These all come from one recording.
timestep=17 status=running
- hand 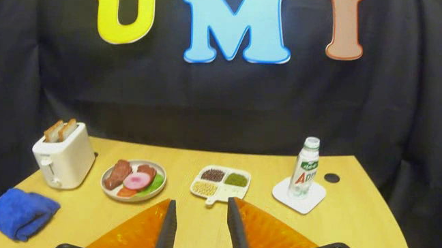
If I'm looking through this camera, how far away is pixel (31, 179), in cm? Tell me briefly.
The camera sees pixel (31, 179) at a depth of 50.9 cm.

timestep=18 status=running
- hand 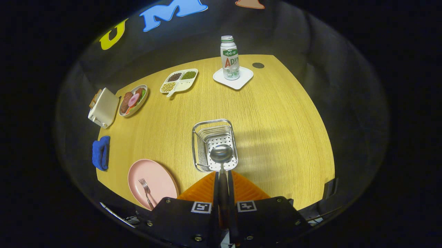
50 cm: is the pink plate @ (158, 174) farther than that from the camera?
No

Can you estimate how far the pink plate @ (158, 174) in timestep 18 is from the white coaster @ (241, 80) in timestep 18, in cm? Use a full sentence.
From the white coaster @ (241, 80) in timestep 18 to the pink plate @ (158, 174) in timestep 18 it is 46.8 cm.

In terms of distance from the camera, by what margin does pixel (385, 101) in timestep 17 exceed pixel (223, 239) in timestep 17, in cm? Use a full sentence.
Relative to the camera, pixel (385, 101) in timestep 17 is deeper than pixel (223, 239) in timestep 17 by 25.3 cm.

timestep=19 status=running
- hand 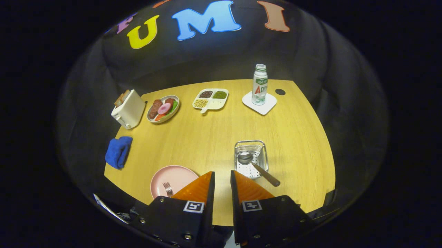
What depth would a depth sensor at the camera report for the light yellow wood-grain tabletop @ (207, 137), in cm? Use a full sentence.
The distance from the camera to the light yellow wood-grain tabletop @ (207, 137) is 41.7 cm.

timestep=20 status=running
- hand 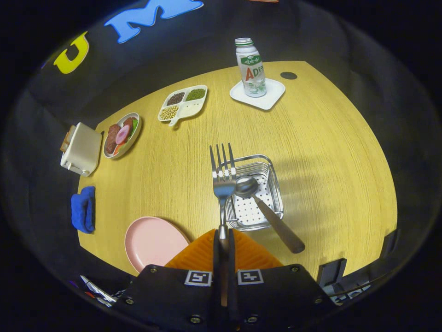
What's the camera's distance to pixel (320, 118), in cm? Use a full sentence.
In this image, the depth of pixel (320, 118) is roughly 29.4 cm.

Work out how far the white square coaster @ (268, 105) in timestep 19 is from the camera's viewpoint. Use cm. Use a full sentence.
From where the picture was taken, the white square coaster @ (268, 105) in timestep 19 is about 48.1 cm away.

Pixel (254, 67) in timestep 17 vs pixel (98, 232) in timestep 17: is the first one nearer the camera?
No

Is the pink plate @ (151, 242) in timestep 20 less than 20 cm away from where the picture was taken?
No

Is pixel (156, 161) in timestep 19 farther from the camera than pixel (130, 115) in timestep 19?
No

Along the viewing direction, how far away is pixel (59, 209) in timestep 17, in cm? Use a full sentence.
The camera sees pixel (59, 209) in timestep 17 at a depth of 43.4 cm.

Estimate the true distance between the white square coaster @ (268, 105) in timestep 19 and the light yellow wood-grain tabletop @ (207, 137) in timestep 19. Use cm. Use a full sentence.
The white square coaster @ (268, 105) in timestep 19 and the light yellow wood-grain tabletop @ (207, 137) in timestep 19 are 32.0 cm apart.

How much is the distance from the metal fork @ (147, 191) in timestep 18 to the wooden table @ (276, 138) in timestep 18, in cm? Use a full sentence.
The metal fork @ (147, 191) in timestep 18 and the wooden table @ (276, 138) in timestep 18 sit about 44.2 cm from each other.

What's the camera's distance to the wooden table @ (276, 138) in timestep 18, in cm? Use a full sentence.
The distance between the lens and the wooden table @ (276, 138) in timestep 18 is 28.0 cm.

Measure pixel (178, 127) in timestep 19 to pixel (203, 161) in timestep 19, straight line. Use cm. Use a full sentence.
The segment joining pixel (178, 127) in timestep 19 and pixel (203, 161) in timestep 19 has a length of 21.8 cm.

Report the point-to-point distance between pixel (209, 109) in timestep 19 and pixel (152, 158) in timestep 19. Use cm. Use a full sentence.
Pixel (209, 109) in timestep 19 and pixel (152, 158) in timestep 19 are 36.1 cm apart.

